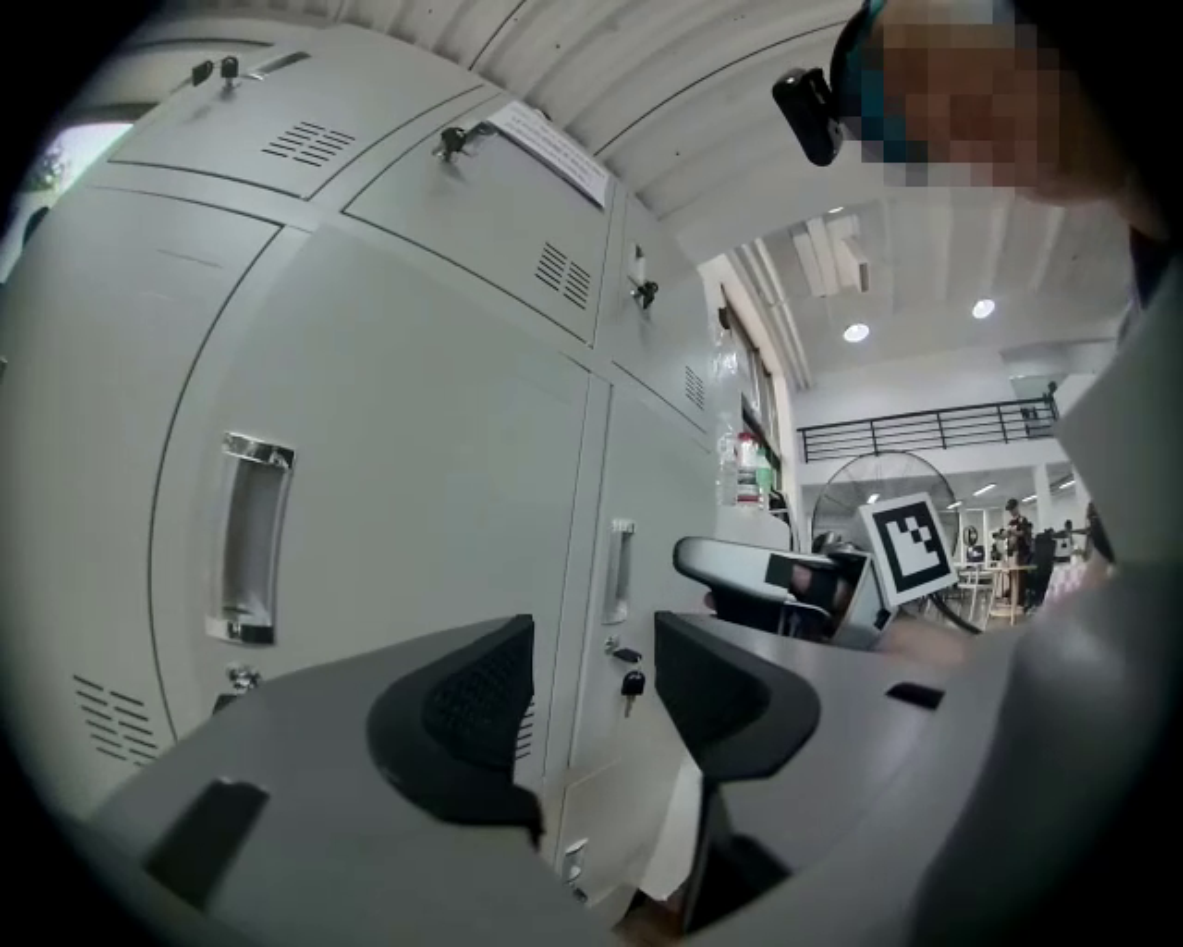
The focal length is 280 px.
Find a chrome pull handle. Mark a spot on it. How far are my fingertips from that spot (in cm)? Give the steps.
Where the fingertips would meet: pixel (609, 602), depth: about 11.0 cm
Chrome pull handle: pixel (621, 528), depth: about 29.4 cm
Ahead = object depth - fingertip depth = 29.4 - 11.0 = 18.4 cm
Right of the fingertips: about 2.6 cm
Down from the fingertips: about 0.5 cm
Straight-line distance = sqrt(ahead^2 + right^2 + down^2) = sqrt(18.4^2 + 2.6^2 + 0.5^2) = 18.6 cm
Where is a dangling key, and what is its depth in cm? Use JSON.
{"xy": [634, 681], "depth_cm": 24.0}
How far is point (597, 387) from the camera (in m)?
0.283
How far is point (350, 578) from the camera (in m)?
0.125
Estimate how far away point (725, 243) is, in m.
1.085
